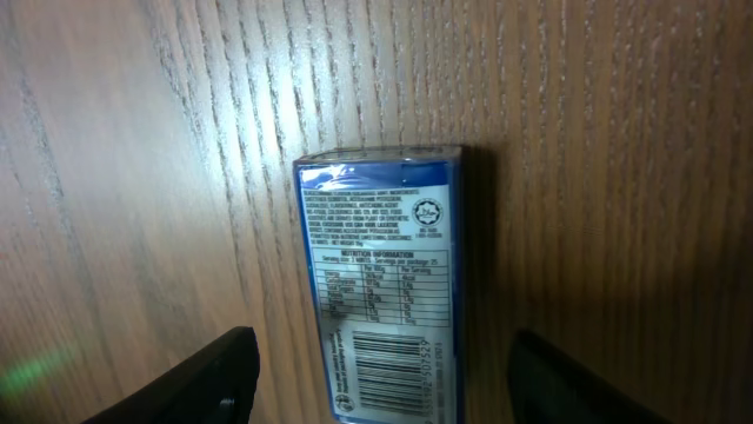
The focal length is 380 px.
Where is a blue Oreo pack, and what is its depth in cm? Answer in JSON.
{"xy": [378, 193], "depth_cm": 8.4}
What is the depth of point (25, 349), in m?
0.179
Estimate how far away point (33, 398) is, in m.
0.189
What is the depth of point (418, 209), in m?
0.083
